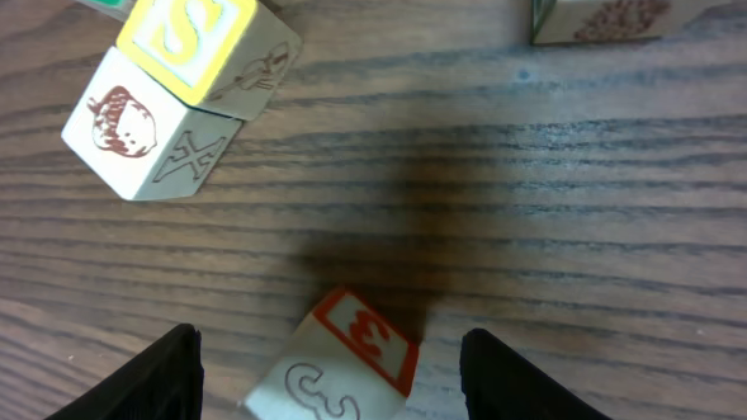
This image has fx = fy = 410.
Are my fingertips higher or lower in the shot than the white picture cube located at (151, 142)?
lower

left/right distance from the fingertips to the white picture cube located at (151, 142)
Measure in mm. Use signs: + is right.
-49

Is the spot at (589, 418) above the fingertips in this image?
no

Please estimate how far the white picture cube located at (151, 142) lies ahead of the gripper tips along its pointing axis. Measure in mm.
30

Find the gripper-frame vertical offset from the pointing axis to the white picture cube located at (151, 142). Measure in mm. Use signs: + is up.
40

